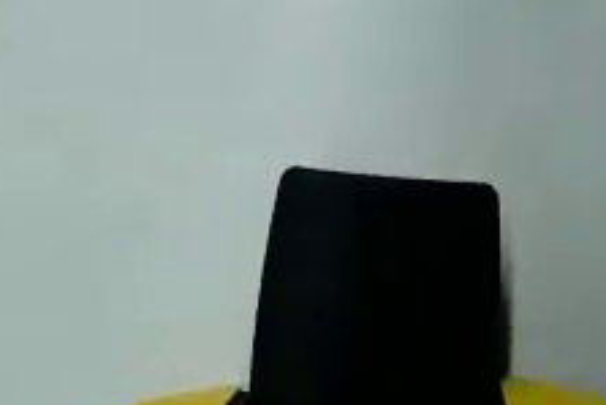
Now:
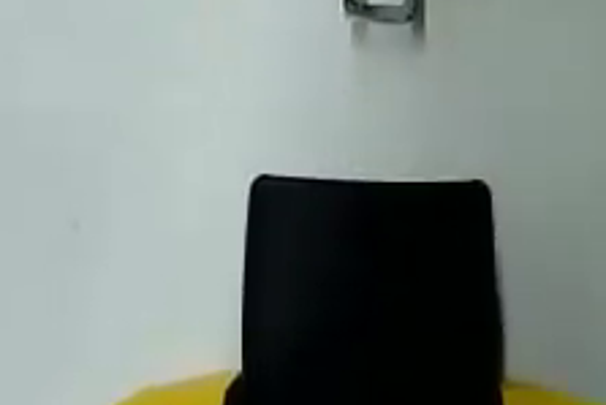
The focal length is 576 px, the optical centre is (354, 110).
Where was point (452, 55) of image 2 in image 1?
[478, 108]
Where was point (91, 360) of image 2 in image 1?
[103, 360]
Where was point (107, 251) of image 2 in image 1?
[134, 261]
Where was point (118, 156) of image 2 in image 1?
[155, 177]
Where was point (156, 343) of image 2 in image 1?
[168, 350]
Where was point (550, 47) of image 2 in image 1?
[572, 105]
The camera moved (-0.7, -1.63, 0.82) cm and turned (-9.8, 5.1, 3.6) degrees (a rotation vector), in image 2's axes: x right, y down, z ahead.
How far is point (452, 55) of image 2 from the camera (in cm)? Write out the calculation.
Match in image 1: (478, 108)
Lens distortion: small
With the camera's turn undone = (478, 108) rotated by (9.8, -5.1, -3.6) degrees = (423, 3)
Shift in y = 3 - 55 = -52 px
Pixels from centre = 3 - 110 = -107 px
Depth = (focal length · move down - pixels from centre · move ahead) / shift = (576 · (-1.63) - (-107) · 0.82) / (-52) = (-938.88 - (-87.74)) / (-52) = -851.14 / (-52) = 16.4 cm
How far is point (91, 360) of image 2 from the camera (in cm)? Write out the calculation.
Match in image 1: (103, 360)
Lens distortion: too large to triangulate
Depth ≈ 12.4 cm
